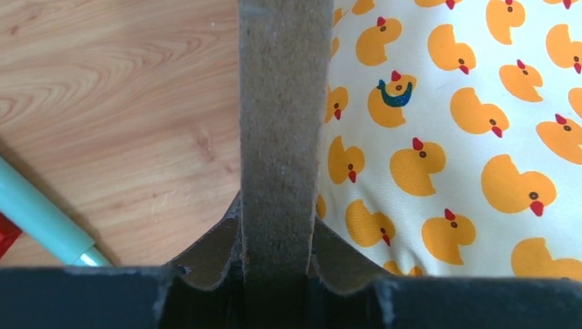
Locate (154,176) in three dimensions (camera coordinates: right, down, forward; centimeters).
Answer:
(-13.3, 1.2, 36.2)

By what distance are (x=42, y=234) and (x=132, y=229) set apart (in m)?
0.076

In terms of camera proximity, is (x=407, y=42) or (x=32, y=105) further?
(x=32, y=105)

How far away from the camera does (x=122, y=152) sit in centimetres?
35.8

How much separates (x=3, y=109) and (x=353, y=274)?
403 mm

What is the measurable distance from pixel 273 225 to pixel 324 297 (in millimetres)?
19

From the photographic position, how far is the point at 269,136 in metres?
0.070

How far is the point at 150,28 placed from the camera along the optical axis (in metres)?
0.351

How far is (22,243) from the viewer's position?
0.357 meters

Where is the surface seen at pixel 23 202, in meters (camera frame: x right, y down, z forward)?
(-0.238, 0.034, 0.325)

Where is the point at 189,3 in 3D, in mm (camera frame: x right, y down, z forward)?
(-97, -154, 352)

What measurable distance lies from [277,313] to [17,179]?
0.342 meters

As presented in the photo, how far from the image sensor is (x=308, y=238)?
0.080 m

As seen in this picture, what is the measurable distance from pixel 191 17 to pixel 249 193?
0.326 meters

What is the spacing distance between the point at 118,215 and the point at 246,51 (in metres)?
0.348

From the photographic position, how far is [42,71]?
34.7 cm

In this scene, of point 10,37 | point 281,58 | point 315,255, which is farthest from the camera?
point 10,37

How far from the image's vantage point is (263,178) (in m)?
0.074

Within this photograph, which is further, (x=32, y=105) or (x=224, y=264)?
(x=32, y=105)

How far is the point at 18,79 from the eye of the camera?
1.134 ft

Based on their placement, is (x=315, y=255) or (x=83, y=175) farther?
(x=83, y=175)

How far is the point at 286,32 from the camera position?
0.200 feet

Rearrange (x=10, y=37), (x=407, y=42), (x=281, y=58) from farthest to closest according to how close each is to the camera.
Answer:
(x=10, y=37) → (x=407, y=42) → (x=281, y=58)
